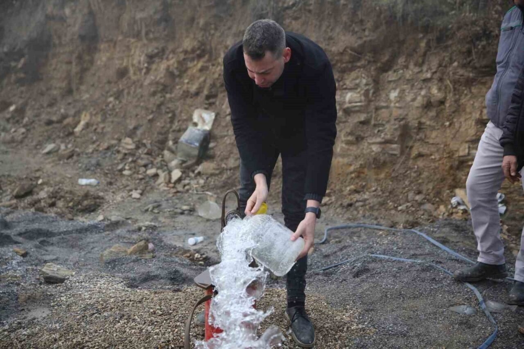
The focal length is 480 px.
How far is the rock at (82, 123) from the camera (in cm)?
694.3
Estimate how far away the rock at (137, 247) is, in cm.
396.3
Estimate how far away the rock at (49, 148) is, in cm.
673.4
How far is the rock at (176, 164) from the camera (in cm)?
611.3
